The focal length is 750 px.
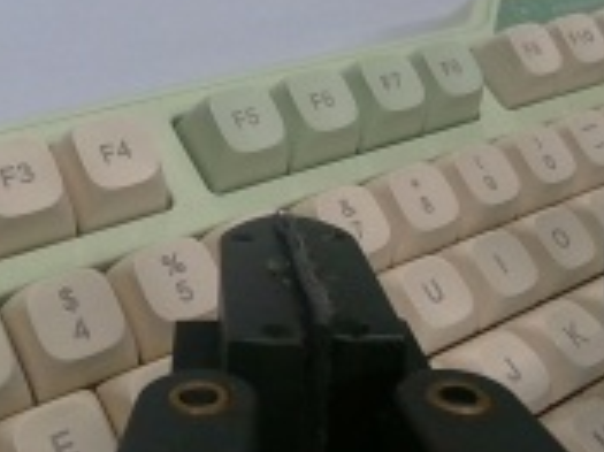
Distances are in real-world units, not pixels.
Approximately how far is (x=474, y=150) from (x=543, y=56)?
43 mm

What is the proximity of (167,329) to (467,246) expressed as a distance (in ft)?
0.219

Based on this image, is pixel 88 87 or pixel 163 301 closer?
pixel 163 301

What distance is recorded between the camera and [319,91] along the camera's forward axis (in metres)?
0.160

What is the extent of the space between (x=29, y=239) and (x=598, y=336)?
112 millimetres

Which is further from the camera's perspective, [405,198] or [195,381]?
[405,198]

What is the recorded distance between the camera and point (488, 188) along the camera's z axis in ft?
0.545

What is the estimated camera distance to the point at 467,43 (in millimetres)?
201

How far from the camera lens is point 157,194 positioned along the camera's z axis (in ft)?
0.454

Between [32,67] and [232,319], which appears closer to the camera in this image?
[232,319]

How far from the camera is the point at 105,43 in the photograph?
0.208 m

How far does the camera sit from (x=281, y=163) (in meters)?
0.155

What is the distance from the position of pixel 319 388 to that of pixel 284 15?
7.22 inches

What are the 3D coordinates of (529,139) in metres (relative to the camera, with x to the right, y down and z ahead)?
(0.051, -0.019, 0.179)

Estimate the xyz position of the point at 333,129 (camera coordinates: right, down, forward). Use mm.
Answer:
(6, -20, 158)

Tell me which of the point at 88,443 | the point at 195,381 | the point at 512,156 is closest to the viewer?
the point at 195,381

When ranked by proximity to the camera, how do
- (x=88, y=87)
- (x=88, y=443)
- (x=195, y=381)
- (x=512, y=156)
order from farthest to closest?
(x=88, y=87)
(x=512, y=156)
(x=88, y=443)
(x=195, y=381)

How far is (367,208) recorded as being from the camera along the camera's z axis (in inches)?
5.90

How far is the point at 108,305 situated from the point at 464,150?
0.087 metres

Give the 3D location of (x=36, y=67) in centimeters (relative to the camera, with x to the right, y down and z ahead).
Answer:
(-7.1, -4.2, 19.4)

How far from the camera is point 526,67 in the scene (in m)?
0.192

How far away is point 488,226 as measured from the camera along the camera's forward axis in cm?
16.8

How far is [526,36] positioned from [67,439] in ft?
0.491
